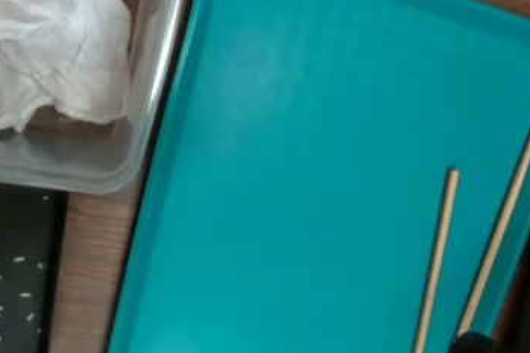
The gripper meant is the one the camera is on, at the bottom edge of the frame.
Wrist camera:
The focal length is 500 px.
How far forward along the approach axis does the teal tray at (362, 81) sit relative to the gripper's fingertips?

approx. 0.273m

How far does the teal tray sit to either side of the jaws?

right 0.105m

